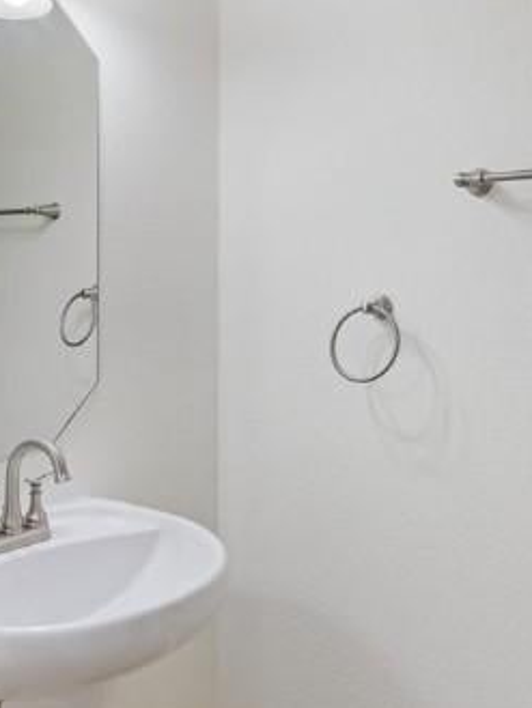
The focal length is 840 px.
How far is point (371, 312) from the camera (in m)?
1.700
